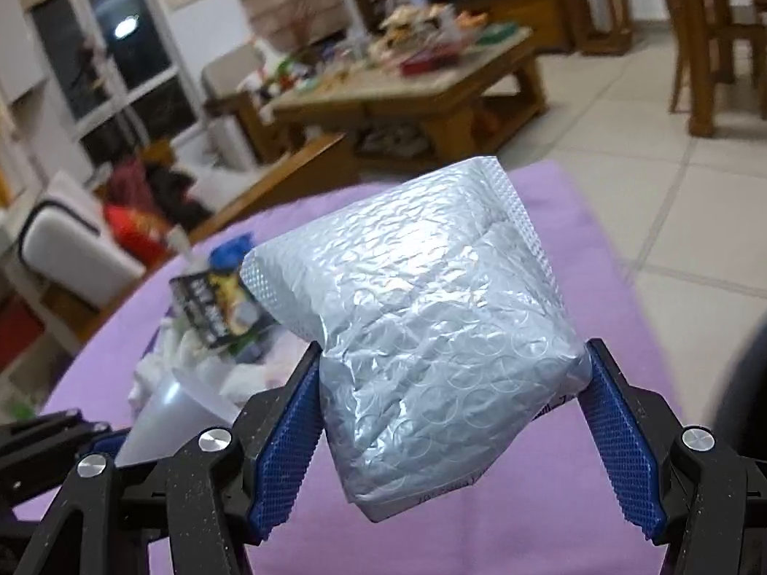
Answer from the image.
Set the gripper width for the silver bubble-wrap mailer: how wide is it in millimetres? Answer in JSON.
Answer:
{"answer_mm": 67}
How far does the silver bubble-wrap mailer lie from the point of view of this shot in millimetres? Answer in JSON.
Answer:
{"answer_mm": 113}
